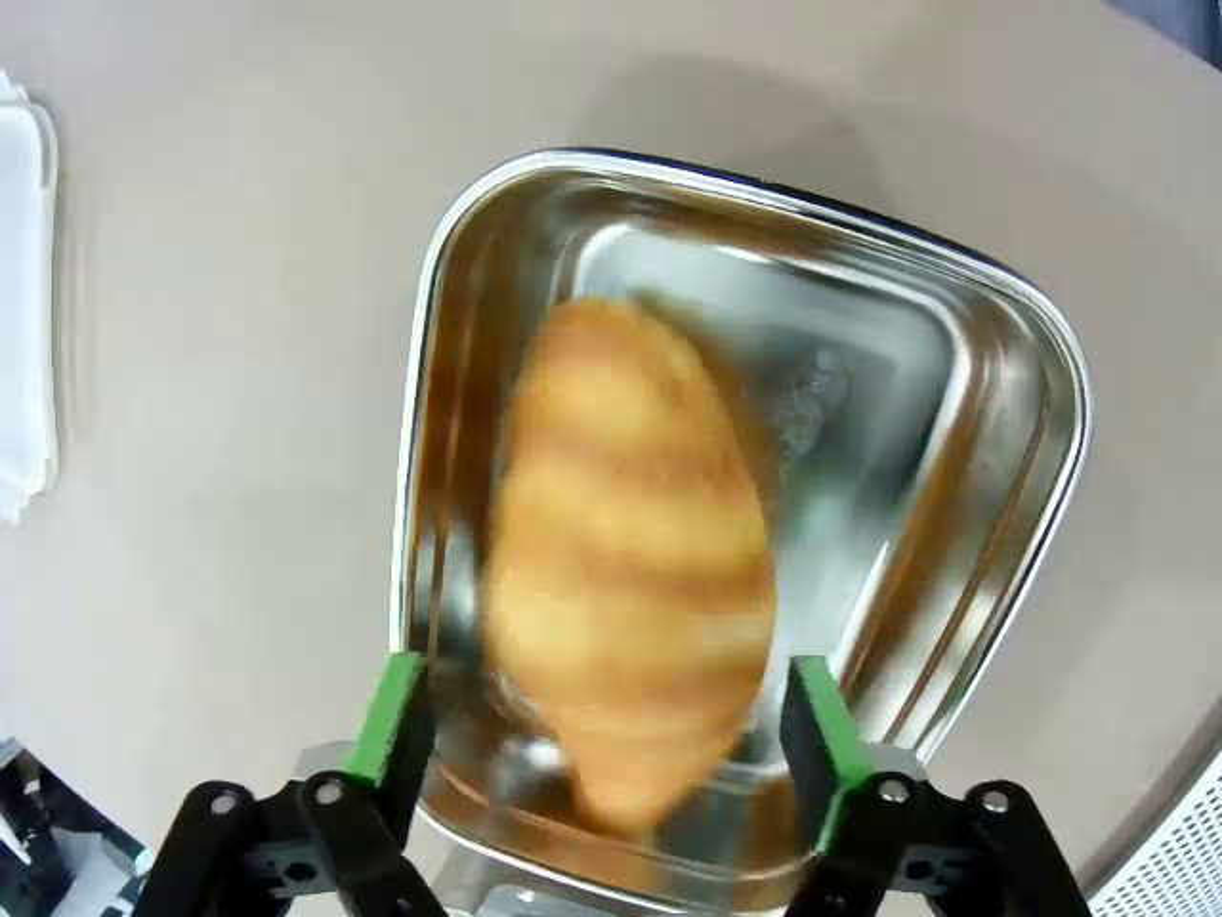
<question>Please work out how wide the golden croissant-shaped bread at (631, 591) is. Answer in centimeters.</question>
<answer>Approximately 6.6 centimeters</answer>
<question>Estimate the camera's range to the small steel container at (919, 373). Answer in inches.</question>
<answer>Approximately 6.1 inches</answer>
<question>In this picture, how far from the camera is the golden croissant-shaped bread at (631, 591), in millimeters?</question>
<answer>Approximately 144 millimeters</answer>
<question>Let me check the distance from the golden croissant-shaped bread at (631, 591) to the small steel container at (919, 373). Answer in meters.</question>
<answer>Approximately 0.087 meters</answer>
